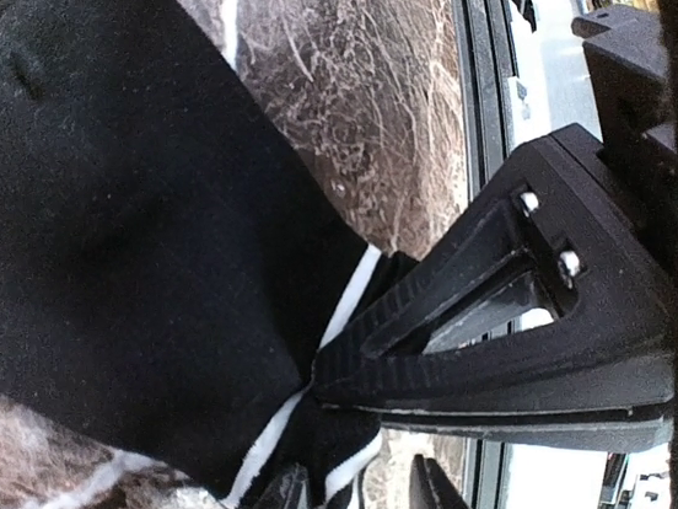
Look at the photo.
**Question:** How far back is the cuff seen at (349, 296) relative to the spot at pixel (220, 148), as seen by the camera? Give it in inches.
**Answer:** Approximately 1.0 inches

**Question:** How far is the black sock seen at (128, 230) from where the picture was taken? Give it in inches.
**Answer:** Approximately 2.8 inches

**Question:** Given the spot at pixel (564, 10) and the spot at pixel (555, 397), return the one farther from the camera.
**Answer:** The spot at pixel (564, 10)

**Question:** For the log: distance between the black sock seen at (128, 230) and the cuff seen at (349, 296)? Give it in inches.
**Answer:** Approximately 2.3 inches

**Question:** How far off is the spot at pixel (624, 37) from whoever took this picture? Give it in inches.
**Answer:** Approximately 2.4 inches

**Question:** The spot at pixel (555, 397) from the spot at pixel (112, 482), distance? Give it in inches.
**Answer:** Approximately 3.2 inches

